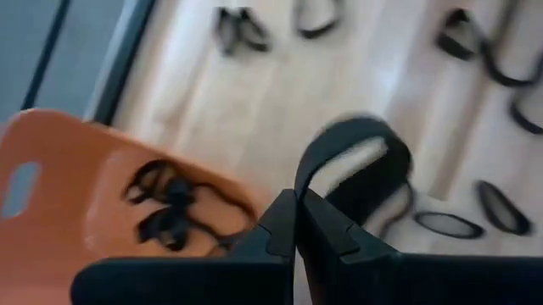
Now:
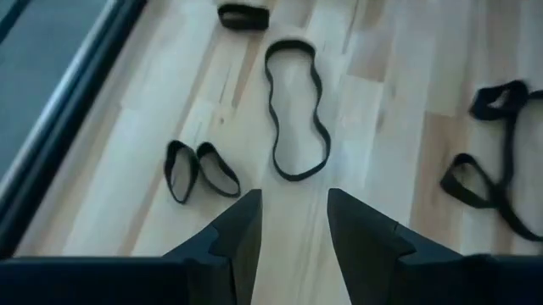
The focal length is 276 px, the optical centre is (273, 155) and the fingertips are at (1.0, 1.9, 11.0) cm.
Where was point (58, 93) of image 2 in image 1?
out of view
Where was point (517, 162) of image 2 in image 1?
[515, 21]
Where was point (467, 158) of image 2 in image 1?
[463, 17]
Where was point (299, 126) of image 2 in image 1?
out of view
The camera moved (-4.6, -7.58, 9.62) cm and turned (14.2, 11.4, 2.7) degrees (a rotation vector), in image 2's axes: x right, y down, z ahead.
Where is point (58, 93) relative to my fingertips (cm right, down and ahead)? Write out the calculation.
Match in image 1: out of view, so can't triangulate
Depth ≈ 25.6 cm
Right of the camera ≈ -20.3 cm
Down from the camera ≈ -5.8 cm
From the fingertips = (right, down, depth) − fingertips = (-20.3, -5.8, 25.6) − (1.0, 1.9, 11.0) = (-21.3, -7.7, 14.6) cm
Is that point where the fingertips would close? no
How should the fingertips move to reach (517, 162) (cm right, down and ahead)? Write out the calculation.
Match in image 1: (515, 21)
Lens distortion: small
Without the rotation = (515, 21) rotated by (-14.2, -11.4, -2.7) degrees = (414, 101)
Disparity in x = 414 − 517 = -103 px
Pixels from centre = 414 − 273 = 141 px
Depth = (focal length × move right − pixels from centre × move ahead) ÷ disparity = (276 × (-4.6) − 141 × 9.62) ÷ (-103) = (-1269.6 − 1356.42) ÷ (-103) = -2626.02 ÷ (-103) = 25.5 cm
Right of the camera ≈ 23.0 cm
Down from the camera ≈ 0.7 cm
From the fingertips = (right, down, depth) − fingertips = (23.0, 0.7, 25.5) − (1.0, 1.9, 11.0) = (22.0, -1.2, 14.5) cm
Is that point where the fingertips would close? no
